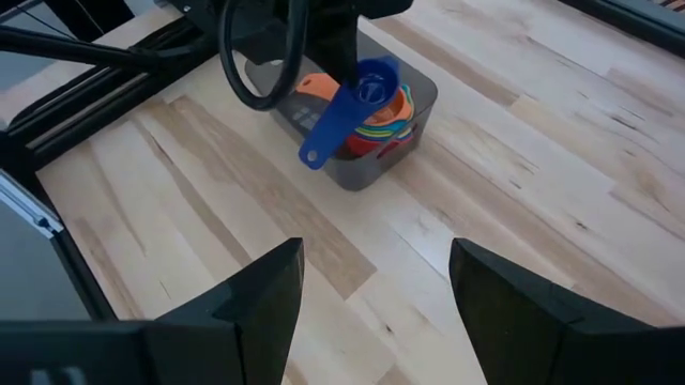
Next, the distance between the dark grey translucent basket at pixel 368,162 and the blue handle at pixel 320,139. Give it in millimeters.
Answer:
58 mm.
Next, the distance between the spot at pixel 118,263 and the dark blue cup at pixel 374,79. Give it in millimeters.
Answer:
349 mm.
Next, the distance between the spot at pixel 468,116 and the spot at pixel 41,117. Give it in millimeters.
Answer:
576 mm.
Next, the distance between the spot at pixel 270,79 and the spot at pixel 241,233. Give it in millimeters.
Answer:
202 mm.
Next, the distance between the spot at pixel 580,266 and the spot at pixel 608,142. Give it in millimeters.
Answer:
166 mm.
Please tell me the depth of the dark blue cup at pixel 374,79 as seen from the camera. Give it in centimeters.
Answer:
34 cm.
